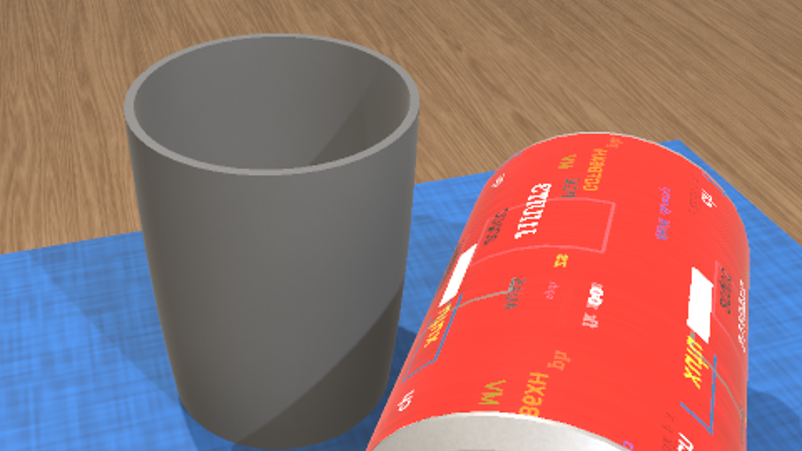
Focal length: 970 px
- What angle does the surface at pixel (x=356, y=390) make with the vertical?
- 5°
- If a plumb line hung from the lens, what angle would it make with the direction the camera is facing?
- 54°
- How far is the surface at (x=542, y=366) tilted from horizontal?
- 8°
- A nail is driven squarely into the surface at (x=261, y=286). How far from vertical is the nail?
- 88°
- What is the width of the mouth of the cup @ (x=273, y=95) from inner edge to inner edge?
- 0.065 m
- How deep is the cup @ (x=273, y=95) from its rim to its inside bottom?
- 0.083 m
